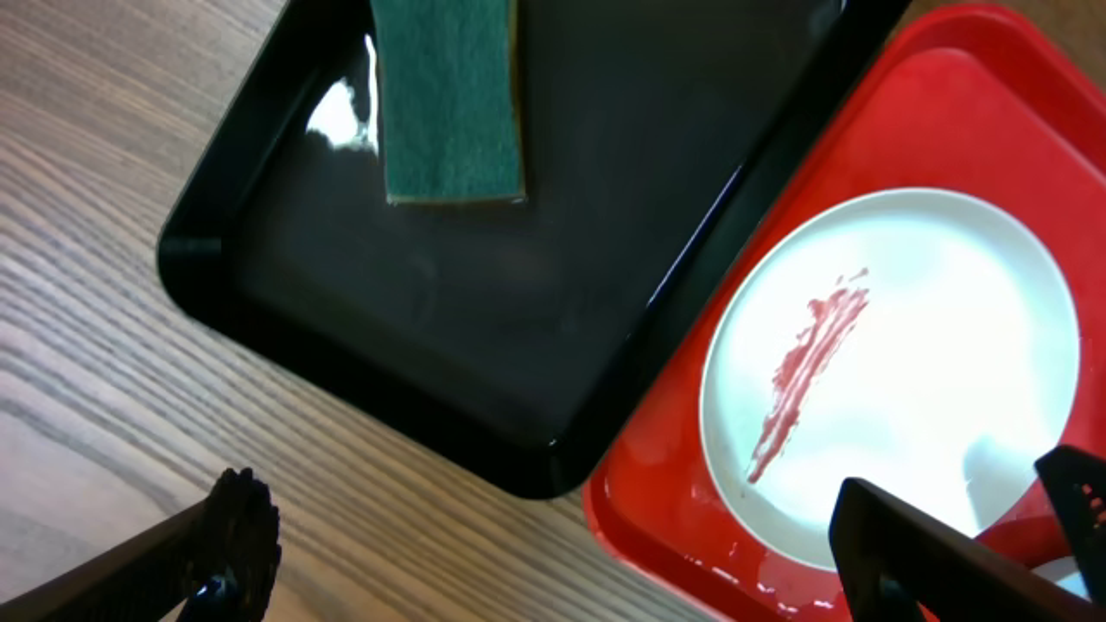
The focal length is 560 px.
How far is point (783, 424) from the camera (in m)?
0.276
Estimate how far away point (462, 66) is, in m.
0.208
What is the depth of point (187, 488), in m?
0.256
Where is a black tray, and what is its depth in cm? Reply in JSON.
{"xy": [489, 320], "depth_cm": 25.3}
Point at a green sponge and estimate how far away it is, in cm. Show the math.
Position in the image: (443, 37)
Edge pixels: (383, 102), (514, 97)
Size in pixels = √((514 - 383)² + (102 - 97)²) = 131 px
Real size ≈ 4.9 cm
Distance = focal length × real size / size in pixels = 560 × 4.9 / 131 = 20.9 cm
